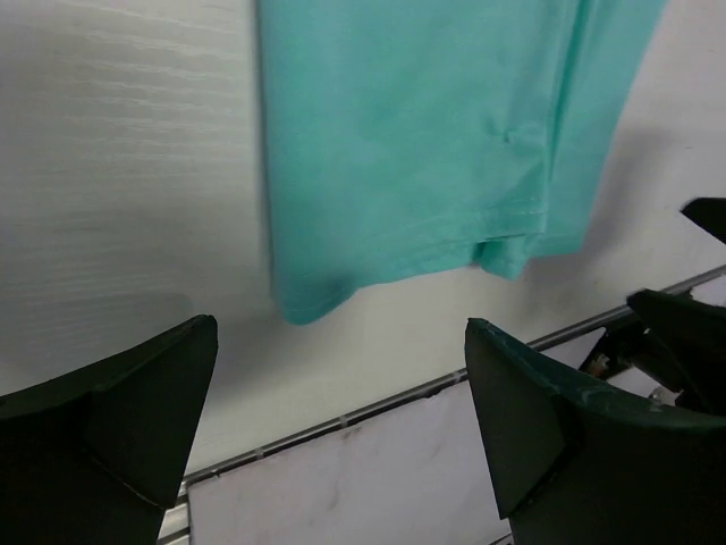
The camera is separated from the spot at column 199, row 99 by 0.133 m.
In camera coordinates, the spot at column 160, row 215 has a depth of 0.144 m.
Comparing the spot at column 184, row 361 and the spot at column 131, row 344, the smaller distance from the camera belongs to the spot at column 184, row 361.
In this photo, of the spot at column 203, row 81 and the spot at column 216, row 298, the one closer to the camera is the spot at column 203, row 81.
